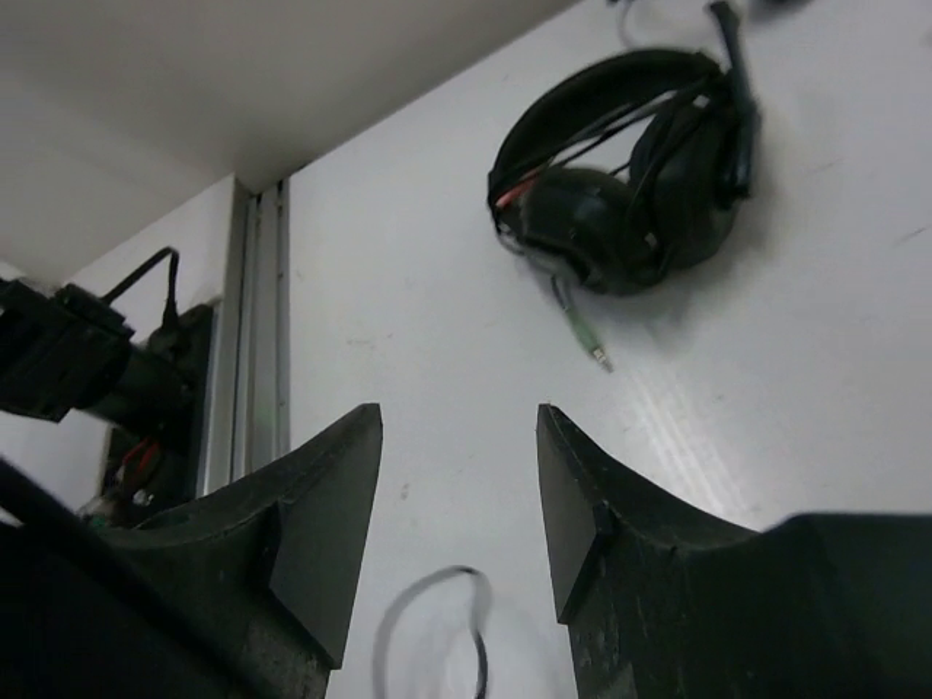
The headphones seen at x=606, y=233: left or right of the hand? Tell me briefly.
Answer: Right.
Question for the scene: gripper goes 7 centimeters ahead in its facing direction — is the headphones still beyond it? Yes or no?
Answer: Yes
